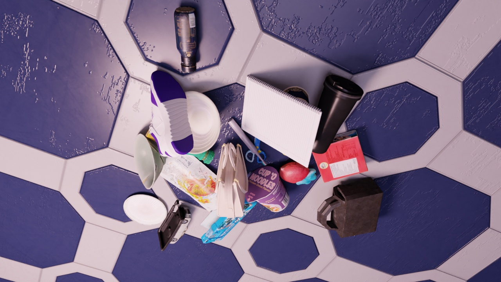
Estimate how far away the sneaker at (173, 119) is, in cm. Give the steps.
Opposite edges: (160, 70), (174, 156)
True size across the line of sight ≈ 24.1 cm
Size in the image = √((174 - 160)² + (156 - 70)²) = 87 px
Focal length ≈ 360 px
Distance from the camera = focal length · true size / size in the image = 360 · 24.1 / 87 = 99.7 cm
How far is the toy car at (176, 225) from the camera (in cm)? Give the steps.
Opposite edges: (186, 206), (161, 250)
True size across the line of sight ≈ 18.5 cm
Size in the image = √((186 - 161)² + (250 - 206)²) = 51 px
Distance from the camera = focal length · true size / size in the image = 360 · 18.5 / 51 = 130.6 cm
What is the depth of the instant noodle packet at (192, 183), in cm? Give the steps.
Opposite edges: (163, 166), (217, 205)
True size across the line of sight ≈ 22.1 cm
Size in the image = √((217 - 163)² + (205 - 166)²) = 67 px
Distance from the camera = focal length · true size / size in the image = 360 · 22.1 / 67 = 118.7 cm
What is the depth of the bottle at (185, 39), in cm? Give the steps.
Opposite edges: (183, 6), (188, 73)
True size across the line of sight ≈ 17.0 cm
Size in the image = √((188 - 183)² + (73 - 6)²) = 67 px
Distance from the camera = focal length · true size / size in the image = 360 · 17.0 / 67 = 91.3 cm
